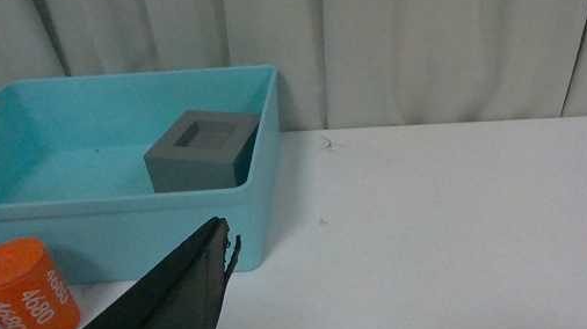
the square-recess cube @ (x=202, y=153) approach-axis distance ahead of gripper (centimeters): 28.6
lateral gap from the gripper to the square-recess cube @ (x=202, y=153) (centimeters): left: 15.8
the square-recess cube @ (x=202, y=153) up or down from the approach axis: down
